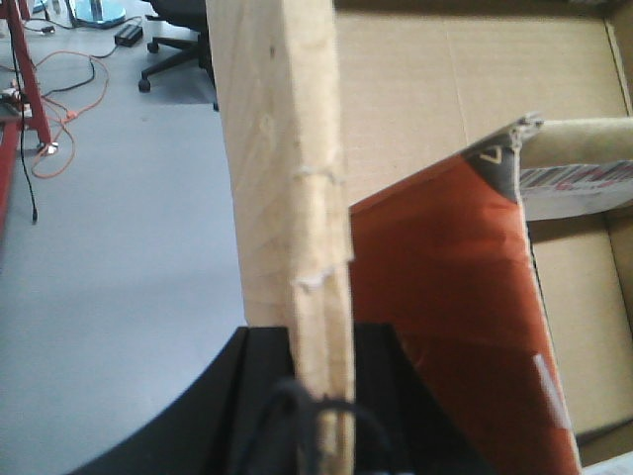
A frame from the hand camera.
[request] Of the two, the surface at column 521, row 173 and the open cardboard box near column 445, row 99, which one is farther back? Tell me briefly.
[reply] The open cardboard box near column 445, row 99, it's more distant.
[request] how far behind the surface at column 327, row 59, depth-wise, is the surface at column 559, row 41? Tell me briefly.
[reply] 246 mm more distance.
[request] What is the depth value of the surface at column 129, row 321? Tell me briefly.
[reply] I'd estimate 1371 mm.
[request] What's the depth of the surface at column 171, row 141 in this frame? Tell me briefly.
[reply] It's 1801 mm away.
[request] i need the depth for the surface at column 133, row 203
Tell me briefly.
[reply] The camera is 1604 mm from the surface at column 133, row 203.
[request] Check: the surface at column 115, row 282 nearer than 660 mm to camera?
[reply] no
